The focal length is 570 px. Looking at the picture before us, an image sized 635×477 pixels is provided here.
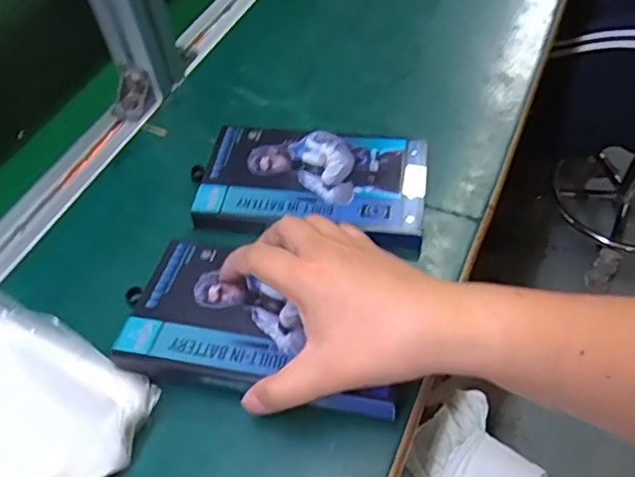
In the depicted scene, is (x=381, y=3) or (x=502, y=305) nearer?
(x=502, y=305)

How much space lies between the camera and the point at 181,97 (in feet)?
1.694

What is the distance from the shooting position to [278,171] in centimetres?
42.9

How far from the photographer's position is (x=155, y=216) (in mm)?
429

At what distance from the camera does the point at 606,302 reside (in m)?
0.302

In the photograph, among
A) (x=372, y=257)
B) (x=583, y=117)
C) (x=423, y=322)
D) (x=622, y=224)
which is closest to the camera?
(x=423, y=322)

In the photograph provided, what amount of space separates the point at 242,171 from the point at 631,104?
0.736 meters

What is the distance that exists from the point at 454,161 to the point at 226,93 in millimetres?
213

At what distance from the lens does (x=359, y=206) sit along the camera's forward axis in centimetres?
40.6

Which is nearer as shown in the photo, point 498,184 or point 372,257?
point 372,257

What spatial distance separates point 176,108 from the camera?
51.0 centimetres

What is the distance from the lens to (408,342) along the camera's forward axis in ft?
0.922

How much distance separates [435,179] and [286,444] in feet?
0.736

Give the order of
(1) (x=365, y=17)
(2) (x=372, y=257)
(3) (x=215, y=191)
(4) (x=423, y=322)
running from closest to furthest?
1. (4) (x=423, y=322)
2. (2) (x=372, y=257)
3. (3) (x=215, y=191)
4. (1) (x=365, y=17)

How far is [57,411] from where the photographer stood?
1.090 ft

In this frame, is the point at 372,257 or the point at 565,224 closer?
the point at 372,257

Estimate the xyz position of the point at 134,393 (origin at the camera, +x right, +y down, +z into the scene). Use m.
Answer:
(-0.104, 0.088, 0.327)

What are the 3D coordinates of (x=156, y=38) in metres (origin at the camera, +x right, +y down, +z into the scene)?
(-0.136, -0.169, 0.487)

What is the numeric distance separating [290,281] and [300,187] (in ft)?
0.430

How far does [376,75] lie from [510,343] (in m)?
0.326

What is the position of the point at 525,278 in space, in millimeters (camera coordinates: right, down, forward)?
(450, 87, 1243)

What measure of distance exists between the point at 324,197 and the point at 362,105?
0.435 ft

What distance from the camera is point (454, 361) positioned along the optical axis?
0.282m
